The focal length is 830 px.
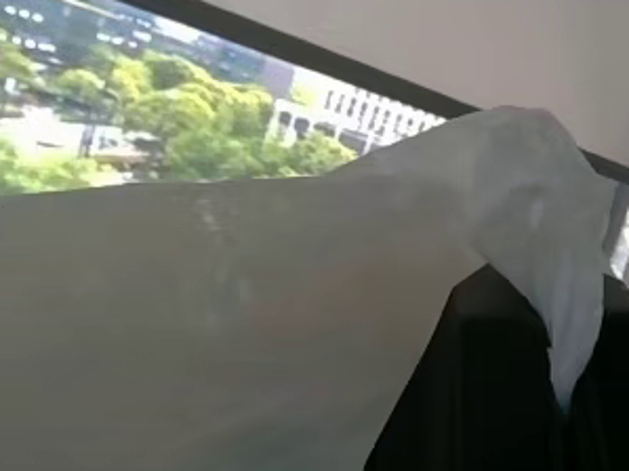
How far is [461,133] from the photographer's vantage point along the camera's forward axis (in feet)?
0.343

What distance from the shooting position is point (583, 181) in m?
0.093

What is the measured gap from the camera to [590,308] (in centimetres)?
7.3

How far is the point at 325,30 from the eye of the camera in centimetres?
77.9

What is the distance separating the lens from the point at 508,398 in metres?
0.068

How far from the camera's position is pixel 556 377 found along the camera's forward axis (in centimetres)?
6.9

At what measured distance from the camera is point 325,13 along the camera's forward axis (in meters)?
0.774

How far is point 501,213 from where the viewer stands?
8.6 centimetres

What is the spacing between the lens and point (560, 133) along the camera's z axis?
0.106m

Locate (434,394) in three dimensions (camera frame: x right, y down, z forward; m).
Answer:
(0.011, 0.014, 0.072)
